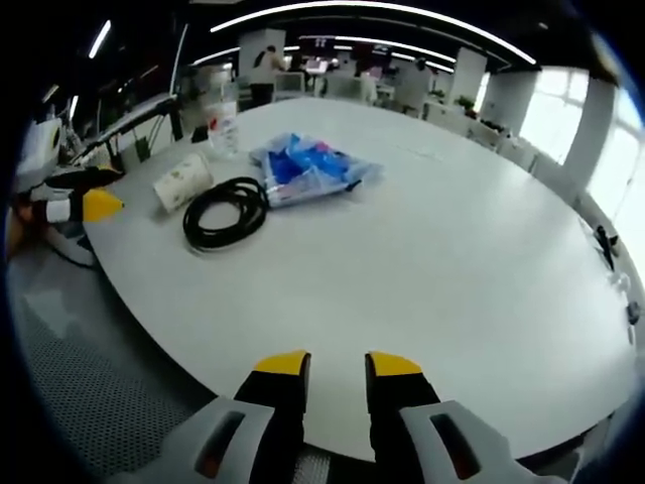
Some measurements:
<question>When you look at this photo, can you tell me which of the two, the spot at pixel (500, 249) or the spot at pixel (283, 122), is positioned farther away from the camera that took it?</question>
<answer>It would be the spot at pixel (283, 122).</answer>
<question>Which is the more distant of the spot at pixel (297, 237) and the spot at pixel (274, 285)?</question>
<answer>That's the spot at pixel (297, 237).</answer>
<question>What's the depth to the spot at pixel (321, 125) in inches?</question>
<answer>Estimated at 20.9 inches.</answer>
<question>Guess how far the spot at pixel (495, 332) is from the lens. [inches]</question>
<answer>Its depth is about 6.5 inches.</answer>
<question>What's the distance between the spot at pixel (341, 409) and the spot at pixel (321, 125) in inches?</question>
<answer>24.7 inches or so.</answer>
